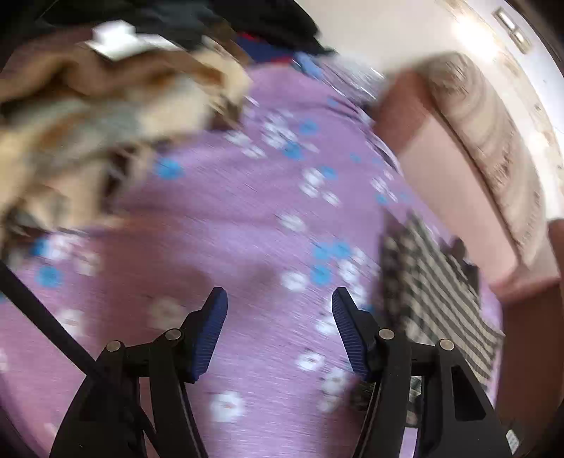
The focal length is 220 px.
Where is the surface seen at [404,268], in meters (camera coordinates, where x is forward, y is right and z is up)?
(0.218, 0.142, -0.038)

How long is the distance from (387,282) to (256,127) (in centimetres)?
24.8

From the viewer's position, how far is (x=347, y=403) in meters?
0.149

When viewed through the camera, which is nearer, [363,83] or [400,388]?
[400,388]

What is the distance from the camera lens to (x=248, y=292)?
0.159 meters

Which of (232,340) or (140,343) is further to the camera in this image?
(232,340)

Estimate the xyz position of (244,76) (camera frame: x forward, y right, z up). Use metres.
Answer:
(0.211, -0.044, 0.195)

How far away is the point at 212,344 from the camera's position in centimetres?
8.2

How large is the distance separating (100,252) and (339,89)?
47.5cm

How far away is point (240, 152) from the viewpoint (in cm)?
21.6

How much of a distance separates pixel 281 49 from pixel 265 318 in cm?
49.1

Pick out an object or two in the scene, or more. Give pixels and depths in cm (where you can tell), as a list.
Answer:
- bare sheet (229,218): 17.8 cm
- black cable (42,317)

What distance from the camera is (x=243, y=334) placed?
5.64 inches

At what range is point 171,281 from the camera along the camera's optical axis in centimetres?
13.6

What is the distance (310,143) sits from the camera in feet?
0.901

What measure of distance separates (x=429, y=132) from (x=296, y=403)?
0.520 meters

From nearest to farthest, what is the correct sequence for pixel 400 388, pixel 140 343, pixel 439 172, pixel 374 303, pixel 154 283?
1. pixel 400 388
2. pixel 140 343
3. pixel 154 283
4. pixel 374 303
5. pixel 439 172

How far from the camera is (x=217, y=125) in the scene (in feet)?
0.672
